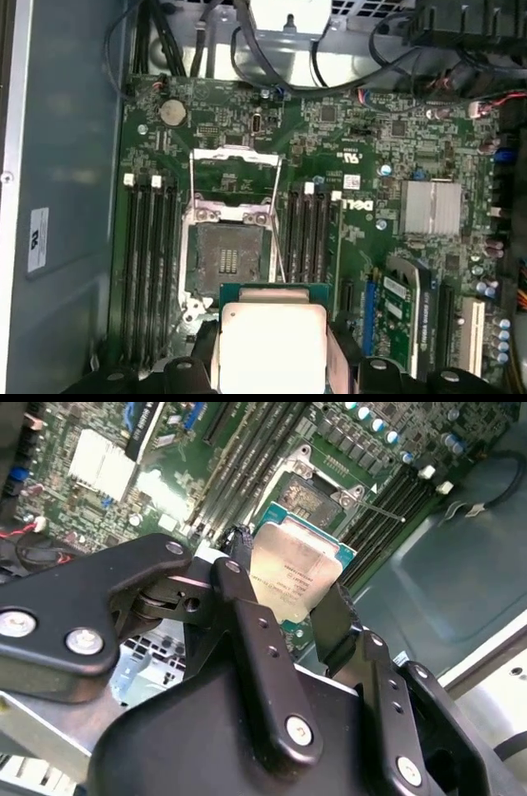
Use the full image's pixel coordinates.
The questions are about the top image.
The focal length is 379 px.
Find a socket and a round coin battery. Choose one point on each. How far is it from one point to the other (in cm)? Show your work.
Socket: pixel (226, 253), depth: about 29.7 cm
Round coin battery: pixel (172, 114), depth: about 29.4 cm
Difference in the image plane: about 11.7 cm
Depth difference = 29.7 - 29.4 = 0.3 cm
Distance = sqrt(difference in the image plane^2 + depth difference^2) = sqrt(11.7^2 + 0.3^2) = 11.7 cm
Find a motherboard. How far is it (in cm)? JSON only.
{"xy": [377, 164], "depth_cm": 30.5}
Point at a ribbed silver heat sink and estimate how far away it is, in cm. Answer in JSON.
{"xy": [433, 207], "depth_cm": 29.7}
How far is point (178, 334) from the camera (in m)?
0.297
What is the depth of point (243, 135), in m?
0.302
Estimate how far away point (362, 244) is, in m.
0.304
